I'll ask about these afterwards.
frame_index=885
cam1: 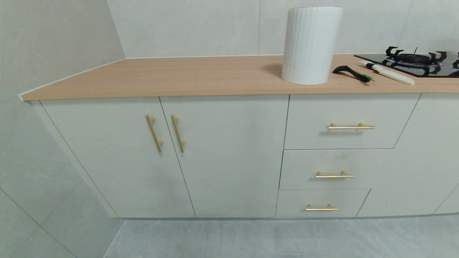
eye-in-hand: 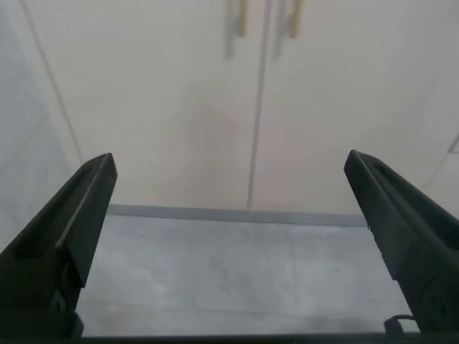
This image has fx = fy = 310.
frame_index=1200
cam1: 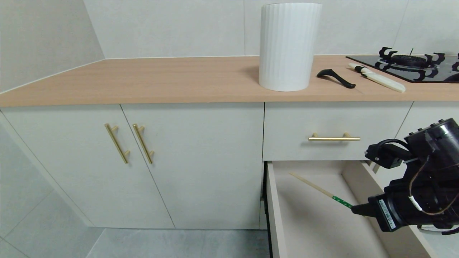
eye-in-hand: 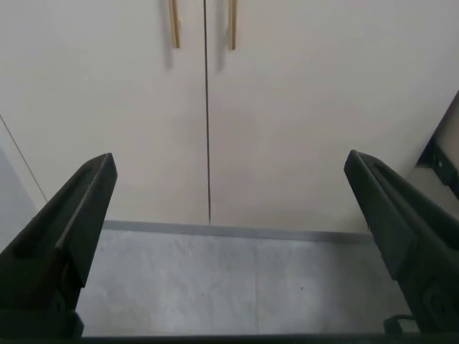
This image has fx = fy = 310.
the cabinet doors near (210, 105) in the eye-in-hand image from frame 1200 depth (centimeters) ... 54.7
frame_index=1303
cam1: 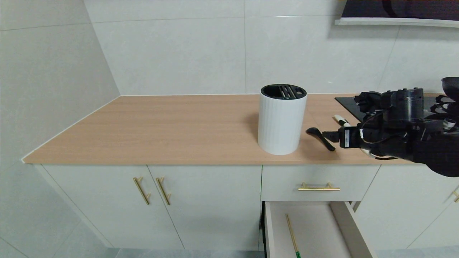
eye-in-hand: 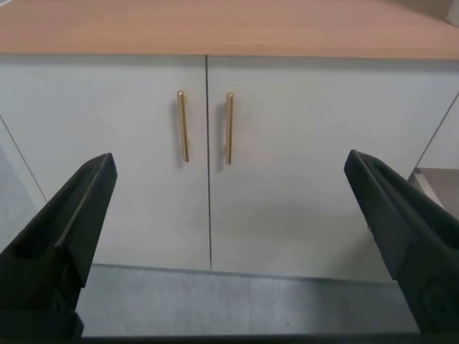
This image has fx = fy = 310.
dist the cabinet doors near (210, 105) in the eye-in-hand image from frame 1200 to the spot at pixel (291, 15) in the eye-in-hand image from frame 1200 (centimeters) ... 19.1
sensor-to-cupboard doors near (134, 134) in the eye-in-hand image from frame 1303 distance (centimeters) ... 58.6
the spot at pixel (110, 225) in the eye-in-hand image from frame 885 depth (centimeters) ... 88.7
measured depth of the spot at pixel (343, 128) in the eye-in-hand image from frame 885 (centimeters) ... 64.9
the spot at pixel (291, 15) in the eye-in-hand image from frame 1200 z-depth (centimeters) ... 44.7
